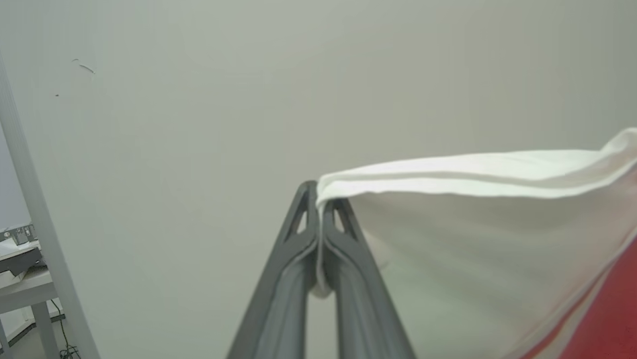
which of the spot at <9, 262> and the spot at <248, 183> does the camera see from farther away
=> the spot at <9, 262>
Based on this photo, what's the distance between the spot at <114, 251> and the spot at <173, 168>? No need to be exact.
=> 5 inches
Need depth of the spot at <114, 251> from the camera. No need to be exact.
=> 16 inches
